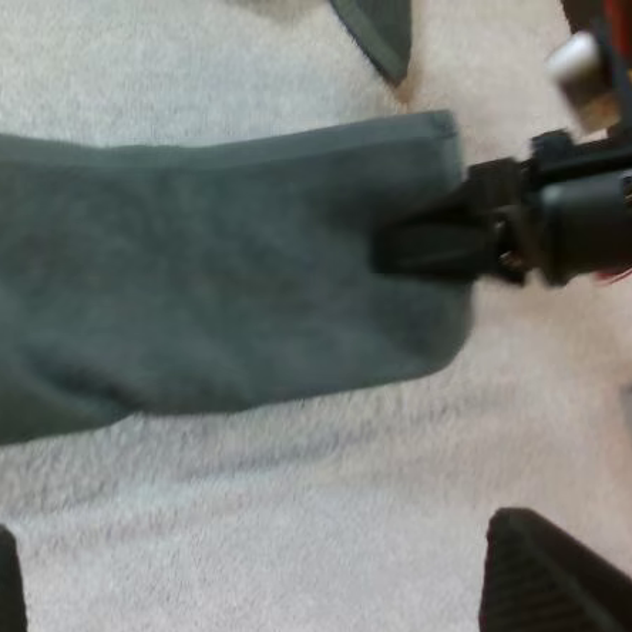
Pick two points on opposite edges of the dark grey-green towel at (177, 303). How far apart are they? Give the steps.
Physical size ≈ 14.0 cm
Endpoints: (175, 147), (180, 414)
Size in the image = √((180 − 175)² + (414 − 147)²) = 267 px
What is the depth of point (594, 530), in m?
0.554
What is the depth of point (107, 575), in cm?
38.6
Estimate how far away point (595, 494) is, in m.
0.563
